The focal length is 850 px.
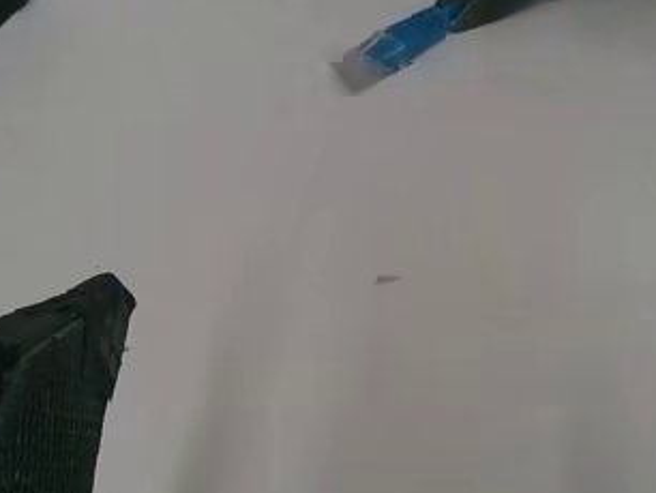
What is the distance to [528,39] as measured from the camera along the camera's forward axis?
265 millimetres

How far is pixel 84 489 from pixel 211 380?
111mm

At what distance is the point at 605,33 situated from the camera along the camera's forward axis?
0.262 metres

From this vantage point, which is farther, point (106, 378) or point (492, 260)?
point (492, 260)

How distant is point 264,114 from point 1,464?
0.665 ft

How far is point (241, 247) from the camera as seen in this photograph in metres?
0.227

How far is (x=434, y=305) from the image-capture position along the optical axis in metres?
0.204

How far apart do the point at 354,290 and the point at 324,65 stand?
9.4 cm

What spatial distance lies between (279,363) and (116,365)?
10.0 centimetres

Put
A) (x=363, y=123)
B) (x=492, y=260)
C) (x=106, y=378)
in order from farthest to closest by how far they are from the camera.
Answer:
(x=363, y=123) > (x=492, y=260) > (x=106, y=378)

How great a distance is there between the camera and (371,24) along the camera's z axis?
0.930ft

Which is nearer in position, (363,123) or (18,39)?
(363,123)

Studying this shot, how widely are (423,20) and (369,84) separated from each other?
0.090 feet

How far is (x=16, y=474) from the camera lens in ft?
0.235

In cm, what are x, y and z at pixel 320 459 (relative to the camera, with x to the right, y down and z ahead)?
(-0.2, 4.6, 18.4)

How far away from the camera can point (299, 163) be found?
9.66 inches

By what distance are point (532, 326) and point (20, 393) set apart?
14.2cm

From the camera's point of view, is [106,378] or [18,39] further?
[18,39]

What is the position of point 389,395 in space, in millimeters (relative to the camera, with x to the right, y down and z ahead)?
(14, 34, 191)

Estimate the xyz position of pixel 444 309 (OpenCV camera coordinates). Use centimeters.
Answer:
(2.8, 1.5, 20.3)

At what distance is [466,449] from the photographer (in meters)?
0.179

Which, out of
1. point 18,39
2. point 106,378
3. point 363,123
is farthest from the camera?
point 18,39

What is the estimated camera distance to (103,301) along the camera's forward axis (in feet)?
0.322
